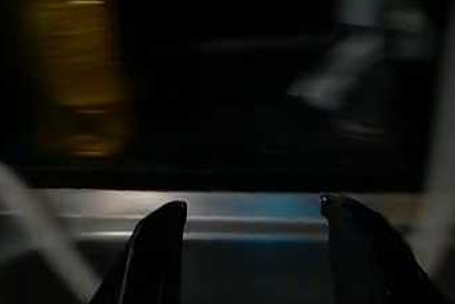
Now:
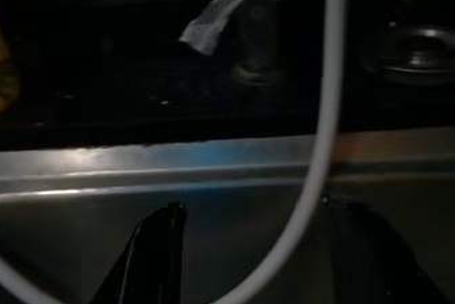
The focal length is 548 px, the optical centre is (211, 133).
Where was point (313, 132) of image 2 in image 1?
[418, 190]
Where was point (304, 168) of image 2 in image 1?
[407, 227]
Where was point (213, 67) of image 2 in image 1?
[319, 120]
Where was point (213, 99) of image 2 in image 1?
[318, 151]
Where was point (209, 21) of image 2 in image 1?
[317, 75]
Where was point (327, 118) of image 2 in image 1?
[438, 180]
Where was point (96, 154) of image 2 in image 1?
[202, 198]
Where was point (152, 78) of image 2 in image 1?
[256, 125]
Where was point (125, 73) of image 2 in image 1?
[230, 119]
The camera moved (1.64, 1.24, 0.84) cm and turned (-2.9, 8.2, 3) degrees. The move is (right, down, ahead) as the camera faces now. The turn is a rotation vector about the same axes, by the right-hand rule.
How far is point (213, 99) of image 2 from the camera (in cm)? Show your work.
Same point in image 1: (318, 151)
Lens distortion: small
Without the rotation = (318, 151) rotated by (2.9, -8.2, -3) degrees = (238, 120)
Parallax in x = 238 − 213 = 25 px
Pixels from centre = 238 − 211 = 27 px
Depth = (focal length × move right − pixels from centre × move ahead) / parallax = (548 × 1.64 − 27 × 0.84) / 25 = (898.72 − 22.68) / 25 = 876.04 / 25 = 35.0 cm
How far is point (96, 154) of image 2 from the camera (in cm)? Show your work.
Same point in image 1: (202, 198)
Lens distortion: small
Without the rotation = (202, 198) rotated by (2.9, -8.2, -3) degrees = (126, 173)
Parallax in x = 126 − 96 = 30 px
Pixels from centre = 126 − 211 = -85 px
Depth = (focal length × move right − pixels from centre × move ahead) / parallax = (548 × 1.64 − (-85) × 0.84) / 30 = (898.72 − (-71.4)) / 30 = 970.12 / 30 = 32.3 cm
